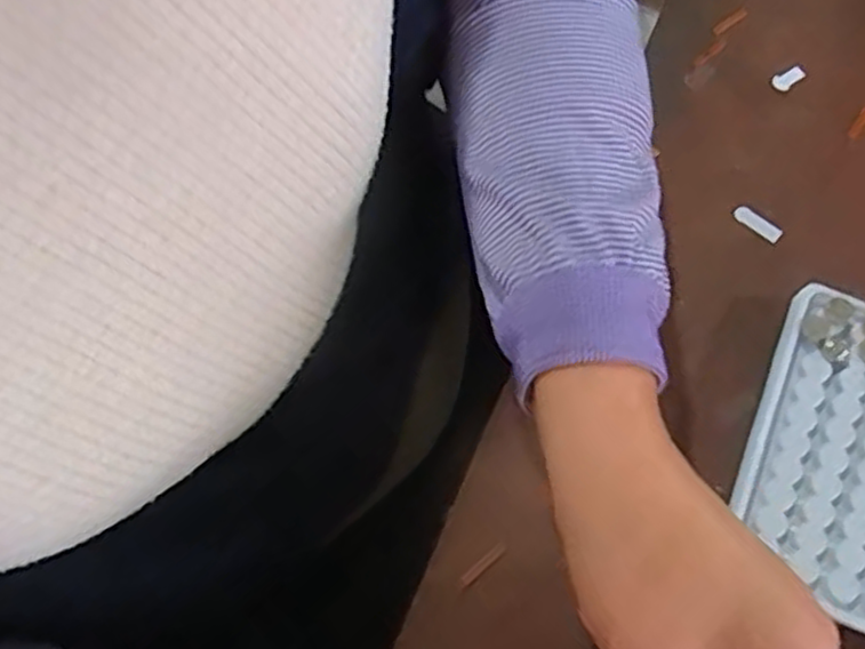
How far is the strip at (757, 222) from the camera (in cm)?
38.2
